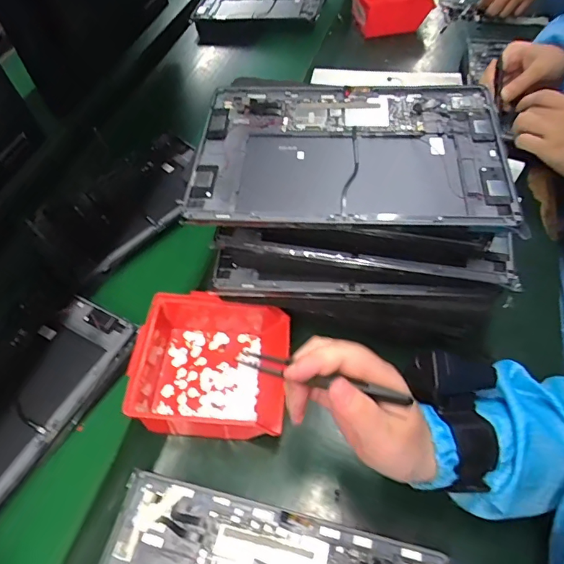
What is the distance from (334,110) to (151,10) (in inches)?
20.67

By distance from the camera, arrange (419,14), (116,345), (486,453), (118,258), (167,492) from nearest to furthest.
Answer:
(486,453)
(167,492)
(116,345)
(118,258)
(419,14)

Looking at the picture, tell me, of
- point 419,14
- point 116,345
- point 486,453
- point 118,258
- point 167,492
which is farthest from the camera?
point 419,14

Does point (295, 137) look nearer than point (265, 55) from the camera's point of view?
Yes

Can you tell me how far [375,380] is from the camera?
0.937 ft

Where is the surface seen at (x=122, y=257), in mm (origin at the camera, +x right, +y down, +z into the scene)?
(-191, -29, 540)

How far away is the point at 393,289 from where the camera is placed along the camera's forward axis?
396 mm

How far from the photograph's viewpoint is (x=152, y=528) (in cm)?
36.6

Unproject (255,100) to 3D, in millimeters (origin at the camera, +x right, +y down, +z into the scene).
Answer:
(-25, -174, 425)

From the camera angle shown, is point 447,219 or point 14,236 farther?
point 14,236

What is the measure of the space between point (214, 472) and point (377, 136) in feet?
1.10

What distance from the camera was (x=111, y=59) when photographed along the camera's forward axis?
673mm

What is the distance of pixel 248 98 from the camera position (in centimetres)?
42.5

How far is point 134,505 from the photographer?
1.229ft

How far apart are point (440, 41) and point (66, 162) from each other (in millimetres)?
652

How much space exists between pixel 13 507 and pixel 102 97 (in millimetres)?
559

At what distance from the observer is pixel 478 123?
38.5 centimetres

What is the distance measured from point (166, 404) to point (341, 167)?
278 millimetres

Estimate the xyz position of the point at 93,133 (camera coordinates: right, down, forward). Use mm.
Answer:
(-296, -233, 699)

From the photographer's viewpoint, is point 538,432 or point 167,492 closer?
point 538,432

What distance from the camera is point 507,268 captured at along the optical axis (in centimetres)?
37.1

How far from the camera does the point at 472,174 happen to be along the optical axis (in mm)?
359

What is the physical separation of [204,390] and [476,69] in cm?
61.6
